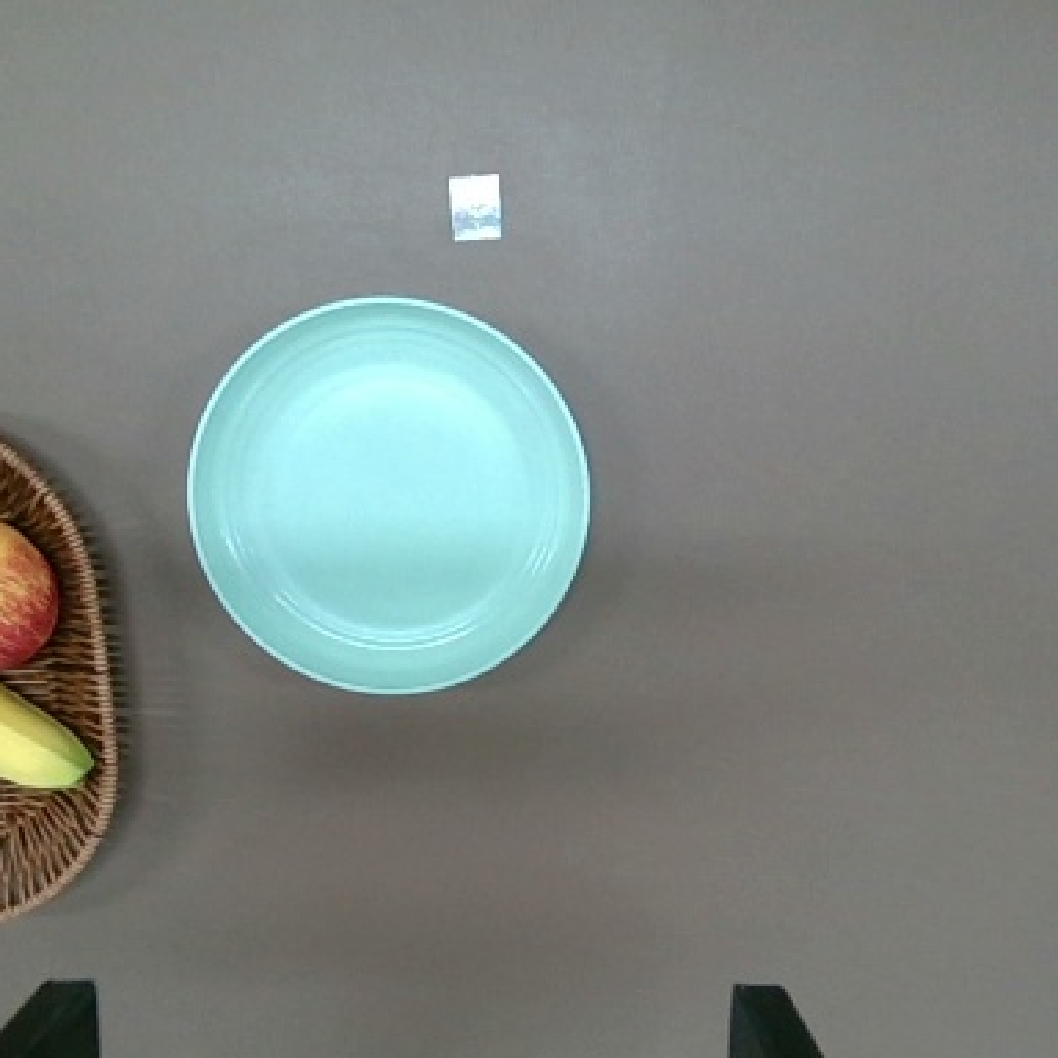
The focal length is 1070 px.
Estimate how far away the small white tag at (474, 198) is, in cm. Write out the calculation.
Actual span ≈ 3.1 cm
Edges: (473, 174), (478, 240)
Span in pixels = √((478 - 473)² + (240 - 174)²) = 66 px
Distance from the camera = focal length × actual span / span in pixels = 1070 × 3.1 / 66 = 50.3 cm
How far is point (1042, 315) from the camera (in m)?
0.528
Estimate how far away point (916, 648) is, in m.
0.568
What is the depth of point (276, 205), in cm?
51.6
